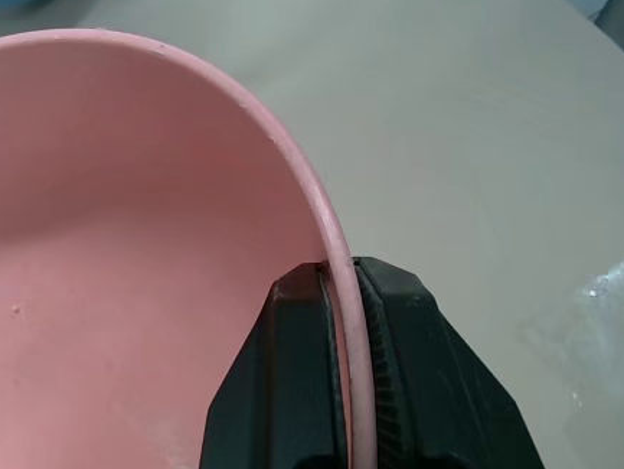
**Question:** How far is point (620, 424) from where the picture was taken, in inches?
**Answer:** about 5.5 inches

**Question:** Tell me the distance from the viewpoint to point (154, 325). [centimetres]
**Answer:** about 12.7 centimetres

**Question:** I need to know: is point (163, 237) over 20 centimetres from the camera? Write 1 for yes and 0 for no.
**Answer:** 0

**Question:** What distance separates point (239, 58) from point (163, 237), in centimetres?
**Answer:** about 13.6 centimetres

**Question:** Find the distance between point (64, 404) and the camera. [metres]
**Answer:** about 0.130 metres

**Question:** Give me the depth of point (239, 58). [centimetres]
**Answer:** about 24.2 centimetres

